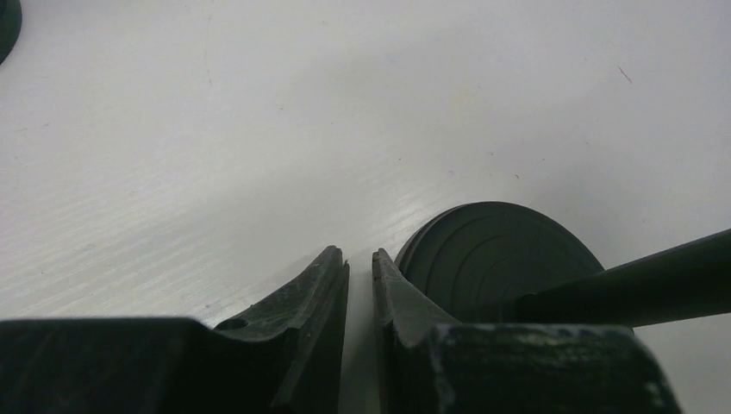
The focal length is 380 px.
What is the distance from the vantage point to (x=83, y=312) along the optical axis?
12.3cm

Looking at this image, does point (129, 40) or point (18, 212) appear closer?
point (18, 212)

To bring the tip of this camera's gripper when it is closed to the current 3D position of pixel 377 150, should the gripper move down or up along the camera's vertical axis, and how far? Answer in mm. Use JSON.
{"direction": "up", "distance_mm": 46}

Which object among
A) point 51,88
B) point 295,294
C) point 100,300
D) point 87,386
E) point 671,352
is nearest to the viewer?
point 87,386

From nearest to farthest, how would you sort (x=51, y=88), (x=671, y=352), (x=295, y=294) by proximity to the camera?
(x=295, y=294) < (x=51, y=88) < (x=671, y=352)

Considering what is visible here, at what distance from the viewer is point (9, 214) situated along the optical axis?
0.129m

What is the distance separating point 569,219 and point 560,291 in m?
0.081

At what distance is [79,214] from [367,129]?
0.125m

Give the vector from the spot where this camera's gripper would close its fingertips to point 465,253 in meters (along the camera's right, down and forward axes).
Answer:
(0.046, 0.002, 0.014)

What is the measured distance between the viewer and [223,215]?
0.491ft

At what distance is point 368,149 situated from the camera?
7.22 inches

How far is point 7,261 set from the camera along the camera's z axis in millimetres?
123

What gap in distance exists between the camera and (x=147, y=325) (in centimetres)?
3.4

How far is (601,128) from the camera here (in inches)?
9.58

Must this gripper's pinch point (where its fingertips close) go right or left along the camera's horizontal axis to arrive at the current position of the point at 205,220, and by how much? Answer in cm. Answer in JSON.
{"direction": "left", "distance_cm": 6.0}

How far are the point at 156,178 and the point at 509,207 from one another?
157 mm

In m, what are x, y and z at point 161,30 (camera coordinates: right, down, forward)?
(-0.101, -0.088, 0.179)

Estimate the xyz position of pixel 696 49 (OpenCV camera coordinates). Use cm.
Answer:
(29.2, -14.5, 33.1)

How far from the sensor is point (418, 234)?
16.8 cm

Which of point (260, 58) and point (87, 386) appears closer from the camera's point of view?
point (87, 386)

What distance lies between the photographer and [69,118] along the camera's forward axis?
0.489 ft

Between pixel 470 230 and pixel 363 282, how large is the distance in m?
0.054

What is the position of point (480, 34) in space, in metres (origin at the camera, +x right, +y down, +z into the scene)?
(0.074, -0.119, 0.250)

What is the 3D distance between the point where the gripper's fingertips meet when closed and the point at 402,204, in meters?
0.038

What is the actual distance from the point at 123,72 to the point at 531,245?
0.655ft

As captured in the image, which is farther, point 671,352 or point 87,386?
point 671,352

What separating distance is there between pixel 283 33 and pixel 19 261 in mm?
154
